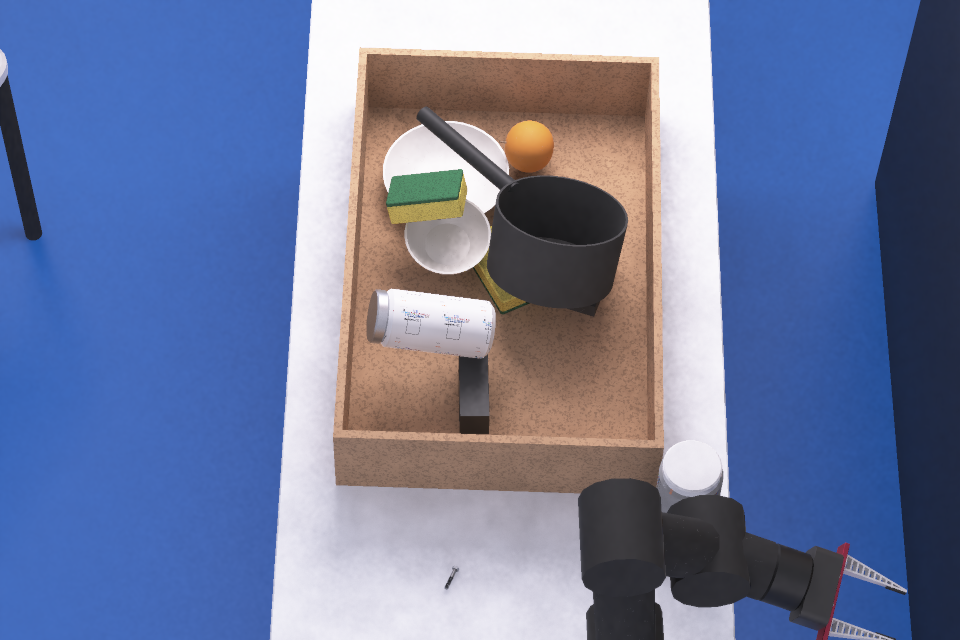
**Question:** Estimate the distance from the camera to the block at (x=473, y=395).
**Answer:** Depth: 3.23 m.

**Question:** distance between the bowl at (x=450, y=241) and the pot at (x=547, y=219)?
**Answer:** Approximately 0.13 m.

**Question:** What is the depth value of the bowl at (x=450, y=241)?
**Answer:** It's 3.37 m away.

